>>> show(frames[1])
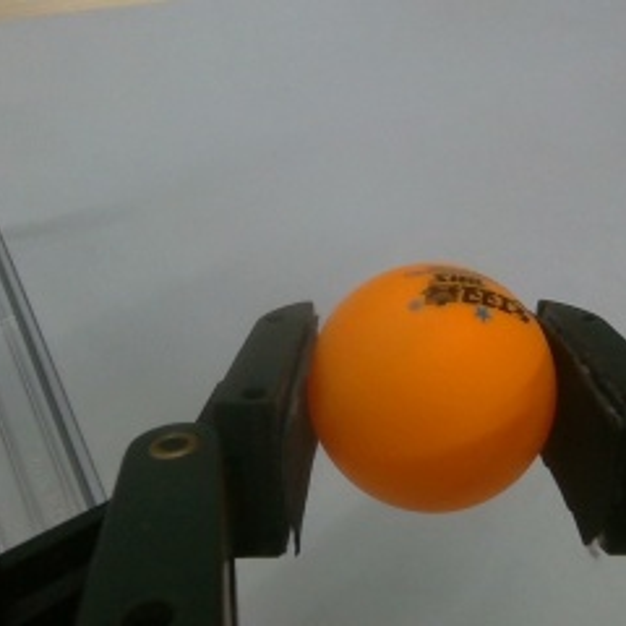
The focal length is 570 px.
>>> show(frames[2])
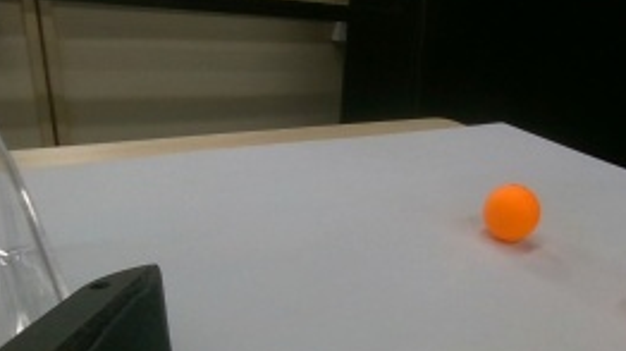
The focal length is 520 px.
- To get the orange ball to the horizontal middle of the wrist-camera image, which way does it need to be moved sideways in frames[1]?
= left
